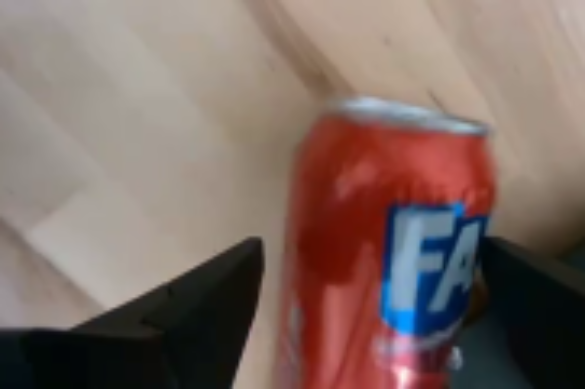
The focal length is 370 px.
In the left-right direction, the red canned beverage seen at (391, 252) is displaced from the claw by 3mm right.
